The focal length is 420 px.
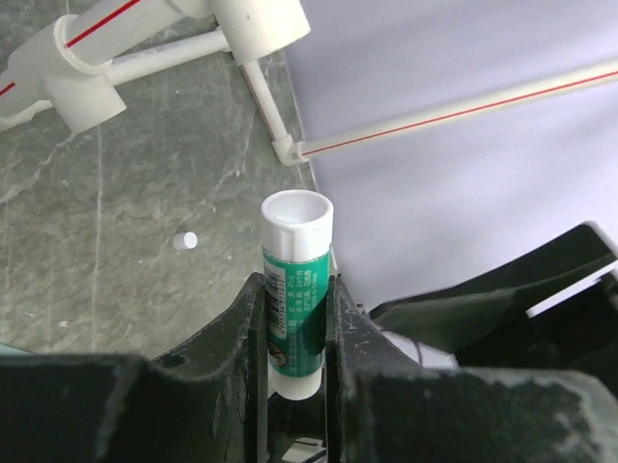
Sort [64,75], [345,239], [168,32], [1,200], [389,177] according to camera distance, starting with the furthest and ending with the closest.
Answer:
[345,239] > [389,177] > [168,32] > [1,200] > [64,75]

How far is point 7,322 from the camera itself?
346 millimetres

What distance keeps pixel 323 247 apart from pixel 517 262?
0.452ft

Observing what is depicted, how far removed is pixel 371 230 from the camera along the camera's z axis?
804 mm

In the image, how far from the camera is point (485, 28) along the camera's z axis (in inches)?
24.24

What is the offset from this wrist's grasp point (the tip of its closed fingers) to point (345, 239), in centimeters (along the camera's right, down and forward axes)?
(7.5, -0.2, 69.0)

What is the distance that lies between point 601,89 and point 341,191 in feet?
1.447

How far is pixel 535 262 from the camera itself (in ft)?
0.665

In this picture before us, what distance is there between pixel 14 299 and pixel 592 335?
16.40 inches

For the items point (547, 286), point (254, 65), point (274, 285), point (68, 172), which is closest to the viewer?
point (274, 285)

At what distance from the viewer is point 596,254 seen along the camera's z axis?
19.4 centimetres

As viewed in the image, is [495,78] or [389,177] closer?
[495,78]

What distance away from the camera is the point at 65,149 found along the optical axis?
40.3 cm

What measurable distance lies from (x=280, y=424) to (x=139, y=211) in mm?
361

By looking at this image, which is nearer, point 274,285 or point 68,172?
point 274,285

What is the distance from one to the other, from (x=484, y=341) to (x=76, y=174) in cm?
38.8

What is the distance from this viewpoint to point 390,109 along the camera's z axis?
722mm

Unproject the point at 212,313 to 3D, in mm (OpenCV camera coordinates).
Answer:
(-121, 105, 531)

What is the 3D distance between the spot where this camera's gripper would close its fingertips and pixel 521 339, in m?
0.137

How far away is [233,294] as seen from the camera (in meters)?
0.565

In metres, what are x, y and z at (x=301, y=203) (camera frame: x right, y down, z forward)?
(-0.002, -0.008, 0.111)

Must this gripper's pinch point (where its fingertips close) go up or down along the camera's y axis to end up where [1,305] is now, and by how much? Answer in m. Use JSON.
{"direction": "down", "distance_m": 0.042}

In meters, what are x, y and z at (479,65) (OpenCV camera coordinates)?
(0.263, -0.257, 0.634)

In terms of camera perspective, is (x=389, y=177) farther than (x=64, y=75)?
Yes

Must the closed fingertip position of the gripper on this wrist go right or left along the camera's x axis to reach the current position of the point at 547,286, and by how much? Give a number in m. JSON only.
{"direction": "right", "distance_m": 0.117}

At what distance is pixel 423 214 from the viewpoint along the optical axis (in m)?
0.742

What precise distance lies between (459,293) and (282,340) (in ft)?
0.344
